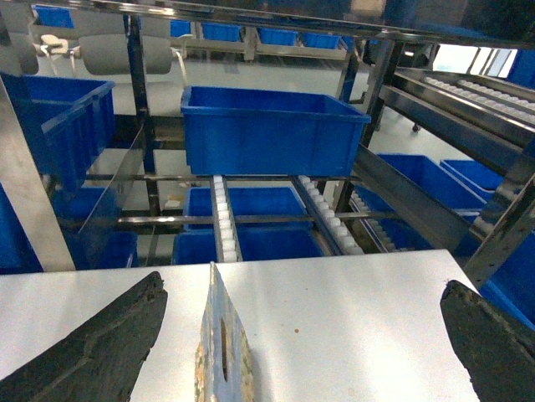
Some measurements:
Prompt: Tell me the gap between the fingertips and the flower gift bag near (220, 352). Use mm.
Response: 151

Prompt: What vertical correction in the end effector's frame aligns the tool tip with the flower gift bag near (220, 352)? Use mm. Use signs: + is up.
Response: -126

